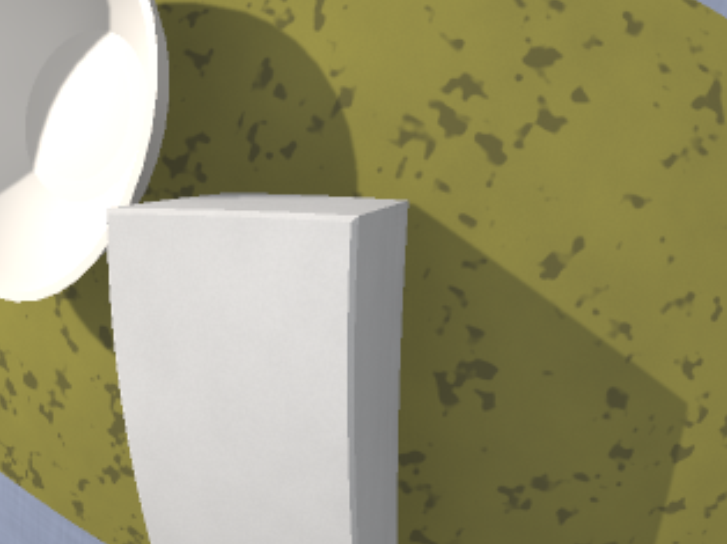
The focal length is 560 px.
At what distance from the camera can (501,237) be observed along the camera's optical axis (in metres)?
0.165

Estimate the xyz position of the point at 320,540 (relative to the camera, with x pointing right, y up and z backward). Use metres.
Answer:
(-0.012, -0.061, -0.121)

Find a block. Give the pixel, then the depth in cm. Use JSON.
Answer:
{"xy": [272, 434], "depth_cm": 11.8}

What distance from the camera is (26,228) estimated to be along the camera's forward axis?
0.613 ft

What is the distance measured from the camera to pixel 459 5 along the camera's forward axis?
6.17 inches

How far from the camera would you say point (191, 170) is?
184 mm

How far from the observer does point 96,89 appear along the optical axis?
0.603 ft

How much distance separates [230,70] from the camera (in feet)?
0.576

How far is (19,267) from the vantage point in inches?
6.87

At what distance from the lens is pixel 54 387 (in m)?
0.215

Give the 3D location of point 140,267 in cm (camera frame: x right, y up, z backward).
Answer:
(-4.9, 0.2, -11.8)

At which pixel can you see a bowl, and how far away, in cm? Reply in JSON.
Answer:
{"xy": [42, 109], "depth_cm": 19.1}
